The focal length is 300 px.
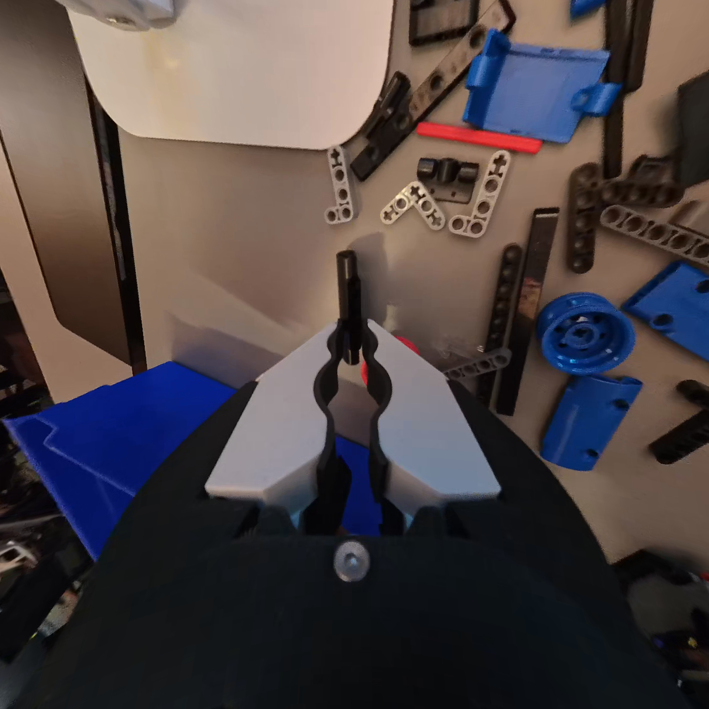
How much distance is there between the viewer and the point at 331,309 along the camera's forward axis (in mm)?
179

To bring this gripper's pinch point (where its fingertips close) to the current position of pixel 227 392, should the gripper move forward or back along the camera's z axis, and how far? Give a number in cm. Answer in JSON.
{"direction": "forward", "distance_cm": 9.0}

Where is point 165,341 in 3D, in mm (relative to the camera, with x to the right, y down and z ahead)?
(-160, -11, 252)

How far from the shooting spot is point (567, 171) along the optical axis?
113 millimetres

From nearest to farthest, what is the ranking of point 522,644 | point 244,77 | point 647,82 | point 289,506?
point 522,644, point 289,506, point 647,82, point 244,77

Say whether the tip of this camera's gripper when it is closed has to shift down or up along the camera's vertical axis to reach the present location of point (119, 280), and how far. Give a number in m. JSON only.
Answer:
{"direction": "up", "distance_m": 0.044}

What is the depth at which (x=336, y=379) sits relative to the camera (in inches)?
4.20

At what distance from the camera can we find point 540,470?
2.67 inches

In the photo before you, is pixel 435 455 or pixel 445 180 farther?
pixel 445 180

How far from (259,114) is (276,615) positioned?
182 mm

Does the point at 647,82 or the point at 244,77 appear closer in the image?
the point at 647,82

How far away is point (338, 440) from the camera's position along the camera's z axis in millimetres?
223

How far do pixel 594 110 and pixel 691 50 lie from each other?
1.17 inches

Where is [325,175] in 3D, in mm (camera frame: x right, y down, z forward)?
(-14, -87, 145)

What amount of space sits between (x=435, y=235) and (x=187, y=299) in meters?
0.180

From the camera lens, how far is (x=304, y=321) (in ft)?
0.624

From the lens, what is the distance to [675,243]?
108mm

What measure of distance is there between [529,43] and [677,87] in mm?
47

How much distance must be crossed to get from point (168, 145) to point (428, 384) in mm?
194

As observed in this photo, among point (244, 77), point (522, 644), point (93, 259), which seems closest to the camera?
point (522, 644)

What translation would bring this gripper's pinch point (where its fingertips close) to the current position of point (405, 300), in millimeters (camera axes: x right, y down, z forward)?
(27, -14, 8)

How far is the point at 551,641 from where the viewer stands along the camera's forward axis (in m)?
0.041

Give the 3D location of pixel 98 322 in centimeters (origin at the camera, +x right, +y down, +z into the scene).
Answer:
(-23.7, -2.9, 27.5)

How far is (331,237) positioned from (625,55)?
0.397ft

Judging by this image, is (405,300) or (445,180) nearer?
(445,180)

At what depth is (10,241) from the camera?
0.264 metres

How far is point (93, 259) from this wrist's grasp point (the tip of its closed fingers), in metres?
0.231
